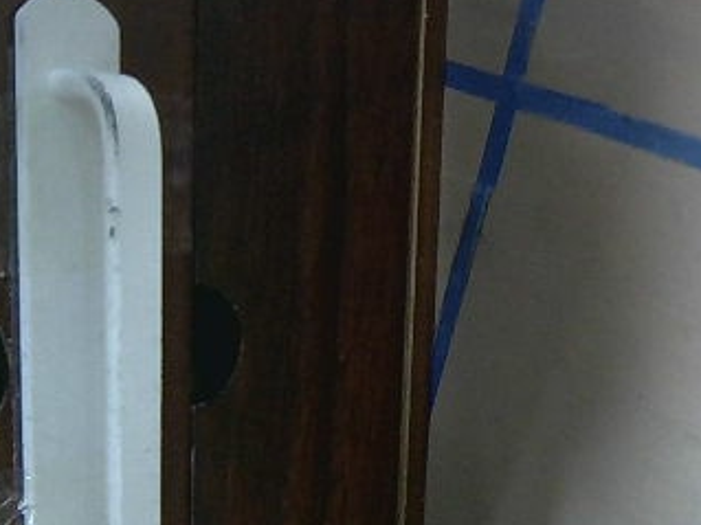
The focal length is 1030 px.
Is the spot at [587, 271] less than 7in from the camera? Nope
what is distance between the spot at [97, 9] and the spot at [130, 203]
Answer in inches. 2.3in
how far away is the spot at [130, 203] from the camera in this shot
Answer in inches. 10.5in
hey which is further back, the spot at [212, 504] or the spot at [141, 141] The spot at [212, 504]
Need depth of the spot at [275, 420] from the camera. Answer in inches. 14.0in
